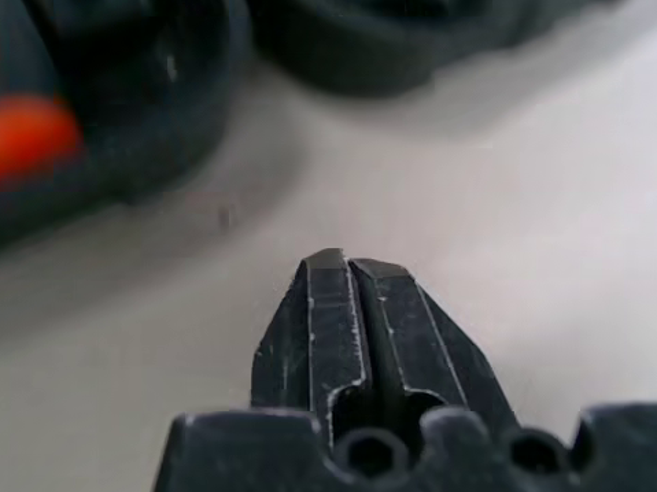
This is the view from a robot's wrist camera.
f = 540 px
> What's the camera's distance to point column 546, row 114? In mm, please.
150 mm
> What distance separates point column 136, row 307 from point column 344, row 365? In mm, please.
55 mm
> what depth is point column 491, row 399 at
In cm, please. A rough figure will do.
6 cm
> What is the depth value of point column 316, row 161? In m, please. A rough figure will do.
0.13 m
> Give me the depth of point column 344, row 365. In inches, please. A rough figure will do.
3 in
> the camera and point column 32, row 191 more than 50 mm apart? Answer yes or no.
yes
